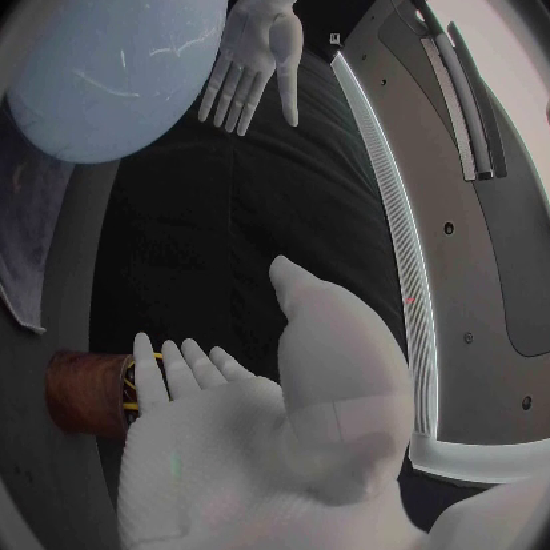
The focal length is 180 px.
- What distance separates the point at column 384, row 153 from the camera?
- 144.6 cm.
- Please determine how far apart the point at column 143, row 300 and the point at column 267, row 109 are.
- 111.3 cm.
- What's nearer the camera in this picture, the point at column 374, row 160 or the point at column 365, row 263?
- The point at column 365, row 263.
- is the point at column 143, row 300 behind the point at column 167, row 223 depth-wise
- No.
